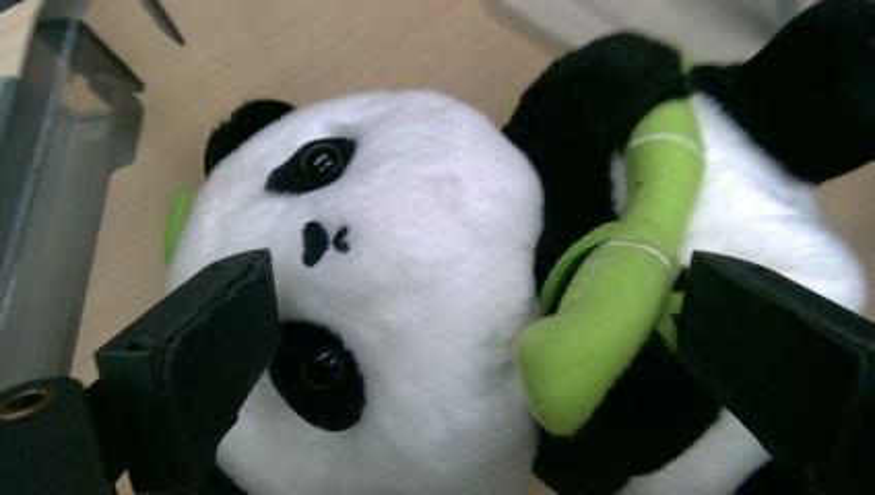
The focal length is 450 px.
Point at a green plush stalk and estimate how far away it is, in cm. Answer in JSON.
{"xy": [607, 287], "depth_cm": 8.5}
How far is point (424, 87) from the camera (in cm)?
24.8
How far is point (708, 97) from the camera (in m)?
0.127
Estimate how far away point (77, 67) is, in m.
0.096
